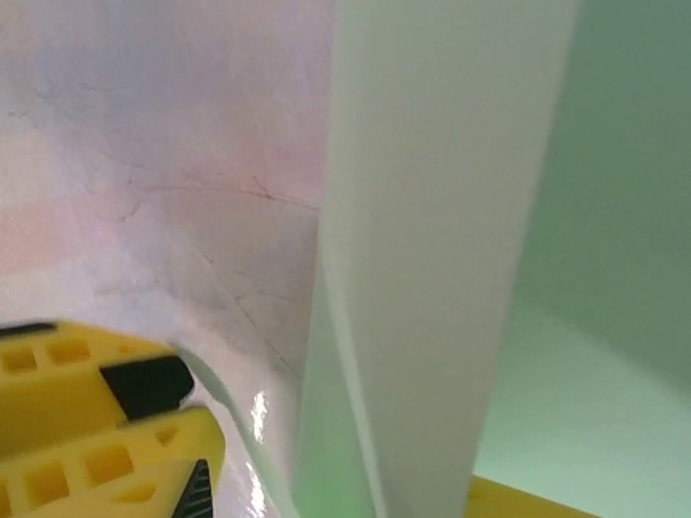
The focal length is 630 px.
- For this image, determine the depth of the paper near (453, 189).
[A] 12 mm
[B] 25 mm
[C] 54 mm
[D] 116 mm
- D
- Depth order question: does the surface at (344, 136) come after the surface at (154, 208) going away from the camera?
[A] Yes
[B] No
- B
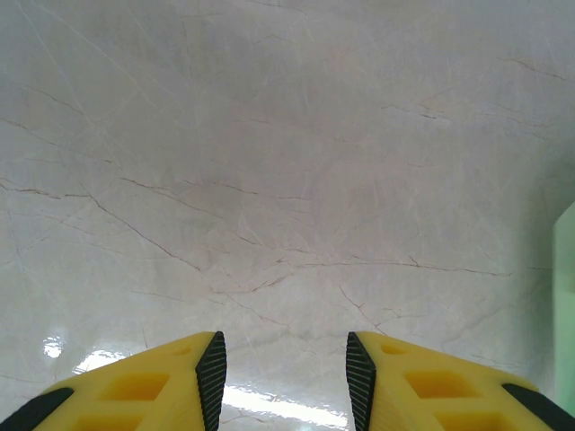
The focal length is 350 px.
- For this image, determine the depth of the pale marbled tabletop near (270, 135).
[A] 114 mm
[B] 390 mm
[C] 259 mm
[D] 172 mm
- D
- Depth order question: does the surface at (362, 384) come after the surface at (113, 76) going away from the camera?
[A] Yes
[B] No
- B
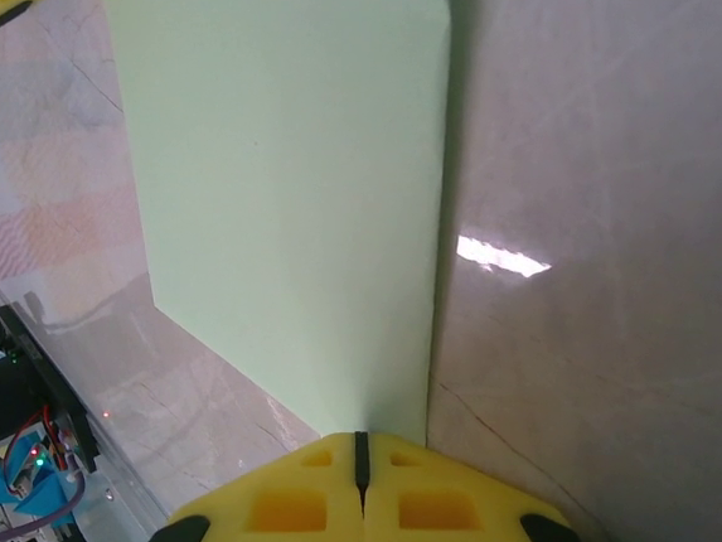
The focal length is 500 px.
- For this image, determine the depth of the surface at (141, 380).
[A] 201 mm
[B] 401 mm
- A
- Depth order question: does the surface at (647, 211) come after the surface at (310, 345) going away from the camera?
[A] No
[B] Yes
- A
